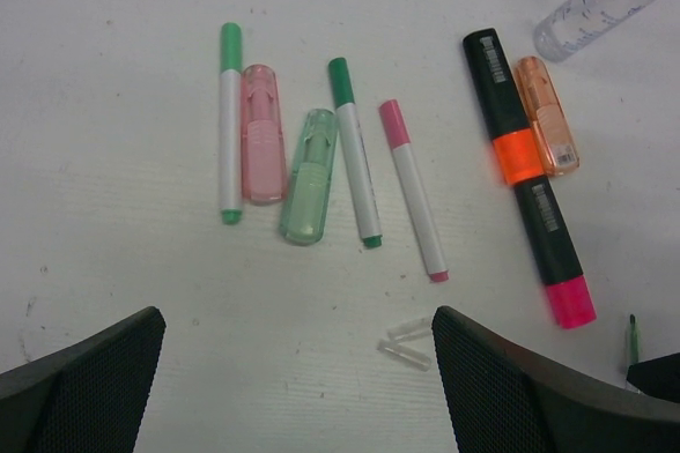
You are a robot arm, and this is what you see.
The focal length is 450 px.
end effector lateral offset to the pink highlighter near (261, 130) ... 2.4 centimetres left
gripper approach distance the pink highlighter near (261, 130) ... 16.4 centimetres
